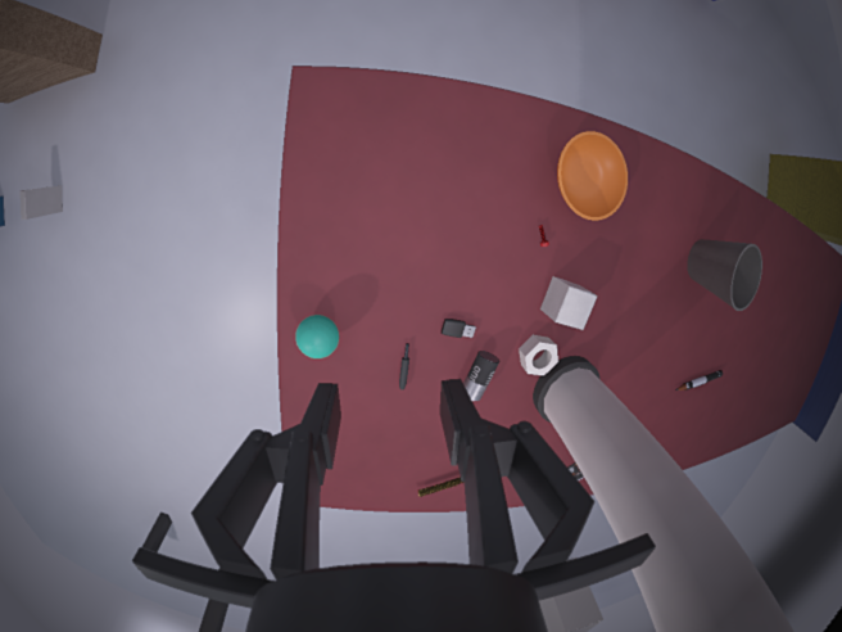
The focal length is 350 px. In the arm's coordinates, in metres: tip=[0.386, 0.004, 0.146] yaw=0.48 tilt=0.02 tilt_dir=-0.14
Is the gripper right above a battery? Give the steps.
Battery: at (480, 374)
Where the gripper would land: (382, 272)
Error right in the picture ≈ 0.098 m
Error up in the picture ≈ -0.108 m
Picture right, in the arm's axes = (cos(yaw), sin(yaw)) = (cos(0.48), sin(0.48)) = (0.887, 0.462)
Picture up, in the arm's axes = (-sin(yaw), cos(yaw)) = (-0.462, 0.887)
Move = error right · picture right + error up · picture up = 0.098 · (0.887, 0.462) + (-0.108) · (-0.462, 0.887) = (0.137, -0.051) m
New position = tip + move = (0.386, 0.004) + (0.137, -0.051) = (0.523, -0.047) m
Length of the move = √(0.137² + (-0.051)²) = 0.146 m
Lined up (within 0.02 m)? 0.146 ≥ 0.02, so no
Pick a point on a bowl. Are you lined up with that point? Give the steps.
Bowl: at (592, 175)
Where the gripper would land: (382, 272)
Error right in the picture ≈ 0.225 m
Error up in the picture ≈ 0.098 m
Picture right, in the arm's axes = (cos(yaw), sin(yaw)) = (cos(0.48), sin(0.48)) = (0.887, 0.462)
Picture up, in the arm's axes = (-sin(yaw), cos(yaw)) = (-0.462, 0.887)
Move = error right · picture right + error up · picture up = 0.225 · (0.887, 0.462) + 0.098 · (-0.462, 0.887) = (0.154, 0.191) m
New position = tip + move = (0.386, 0.004) + (0.154, 0.191) = (0.540, 0.195) m
Length of the move = √(0.154² + 0.191²) = 0.245 m
Lined up (within 0.02 m)? 0.245 ≥ 0.02, so no
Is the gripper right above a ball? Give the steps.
Ball: at (317, 337)
Where the gripper would land: (382, 272)
Error right in the picture ≈ -0.062 m
Error up in the picture ≈ -0.048 m
Picture right, in the arm's axes = (cos(yaw), sin(yaw)) = (cos(0.48), sin(0.48)) = (0.887, 0.462)
Picture up, in the arm's axes = (-sin(yaw), cos(yaw)) = (-0.462, 0.887)
Move = error right · picture right + error up · picture up = -0.062 · (0.887, 0.462) + (-0.048) · (-0.462, 0.887) = (-0.033, -0.071) m
New position = tip + move = (0.386, 0.004) + (-0.033, -0.071) = (0.353, -0.067) m
Length of the move = √((-0.033)² + (-0.071)²) = 0.078 m
Lined up (within 0.02 m)? 0.078 ≥ 0.02, so no
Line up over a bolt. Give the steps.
Bolt: at (543, 237)
Where the gripper would land: (382, 272)
Error right in the picture ≈ 0.165 m
Error up in the picture ≈ 0.033 m
Picture right, in the arm's axes = (cos(yaw), sin(yaw)) = (cos(0.48), sin(0.48)) = (0.887, 0.462)
Picture up, in the arm's axes = (-sin(yaw), cos(yaw)) = (-0.462, 0.887)
Move = error right · picture right + error up · picture up = 0.165 · (0.887, 0.462) + 0.033 · (-0.462, 0.887) = (0.131, 0.106) m
New position = tip + move = (0.386, 0.004) + (0.131, 0.106) = (0.517, 0.110) m
Length of the move = √(0.131² + 0.106²) = 0.169 m
Lined up to begin with (within 0.02 m)? 0.169 ≥ 0.02, so no
